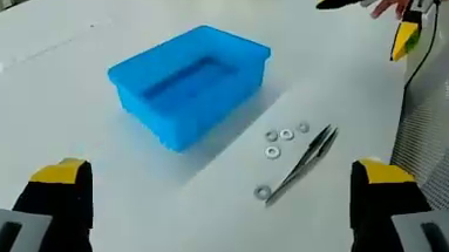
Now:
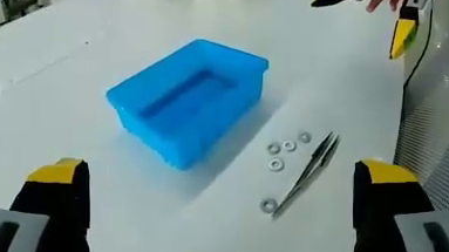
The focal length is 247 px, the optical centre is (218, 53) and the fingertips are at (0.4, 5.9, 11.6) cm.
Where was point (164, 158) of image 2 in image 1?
[160, 139]
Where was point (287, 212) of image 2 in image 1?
[281, 200]
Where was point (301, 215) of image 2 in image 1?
[296, 203]
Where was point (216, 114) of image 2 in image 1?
[215, 99]
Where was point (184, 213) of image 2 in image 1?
[180, 196]
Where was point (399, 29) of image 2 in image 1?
[401, 32]
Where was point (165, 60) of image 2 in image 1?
[169, 43]
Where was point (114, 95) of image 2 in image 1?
[115, 74]
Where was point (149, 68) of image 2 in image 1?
[152, 49]
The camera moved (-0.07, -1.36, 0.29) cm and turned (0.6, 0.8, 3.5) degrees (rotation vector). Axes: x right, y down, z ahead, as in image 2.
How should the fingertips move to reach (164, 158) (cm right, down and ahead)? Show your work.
Match in image 1: (160, 139)
Lens distortion: too large to triangulate
Depth by eye ~ 23.0 cm
Right of the camera ~ -5.5 cm
Down from the camera ~ 10.7 cm
From the fingertips = (right, down, depth) - fingertips = (-5.5, 10.7, 23.0) - (0.4, 5.9, 11.6) = (-5.9, 4.8, 11.4) cm
Between the fingers? no
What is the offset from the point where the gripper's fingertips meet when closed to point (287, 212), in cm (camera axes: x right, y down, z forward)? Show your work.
Match in image 1: (281, 200)
Lens distortion: too large to triangulate
Depth by eye ~ 17.8 cm
Right of the camera ~ 6.0 cm
Down from the camera ~ 14.0 cm
From the fingertips = (right, down, depth) - fingertips = (6.0, 14.0, 17.8) - (0.4, 5.9, 11.6) = (5.6, 8.1, 6.2) cm
Between the fingers? no
